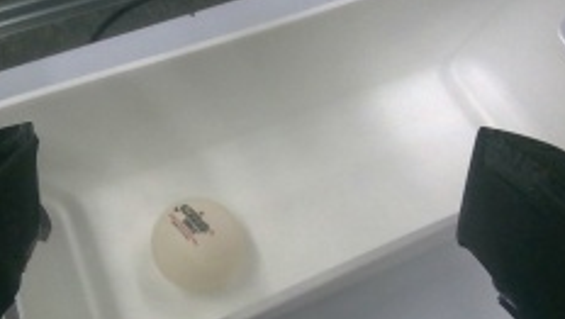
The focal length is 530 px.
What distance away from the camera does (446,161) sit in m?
0.29

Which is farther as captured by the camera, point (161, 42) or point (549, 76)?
point (161, 42)

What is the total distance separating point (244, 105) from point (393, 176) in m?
0.09

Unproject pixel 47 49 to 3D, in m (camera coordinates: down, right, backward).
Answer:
(-0.248, -0.533, -1.124)

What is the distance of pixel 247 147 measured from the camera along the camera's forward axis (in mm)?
279

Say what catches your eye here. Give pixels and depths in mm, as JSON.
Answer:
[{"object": "ball", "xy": [200, 244], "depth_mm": 254}]

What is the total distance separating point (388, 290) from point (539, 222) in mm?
189

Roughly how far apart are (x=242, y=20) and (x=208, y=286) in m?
0.16

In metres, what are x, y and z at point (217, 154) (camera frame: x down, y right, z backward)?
(-0.003, -0.034, -0.274)

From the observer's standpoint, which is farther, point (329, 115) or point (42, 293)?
point (329, 115)

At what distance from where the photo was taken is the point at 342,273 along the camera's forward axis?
16.4 centimetres

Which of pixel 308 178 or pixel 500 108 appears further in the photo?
pixel 500 108

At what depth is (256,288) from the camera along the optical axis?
25.1 cm

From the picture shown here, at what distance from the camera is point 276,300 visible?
0.516 feet

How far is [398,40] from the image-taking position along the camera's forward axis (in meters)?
0.27

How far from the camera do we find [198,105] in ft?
0.75

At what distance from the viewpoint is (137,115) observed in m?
0.21

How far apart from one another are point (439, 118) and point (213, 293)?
15.6 centimetres
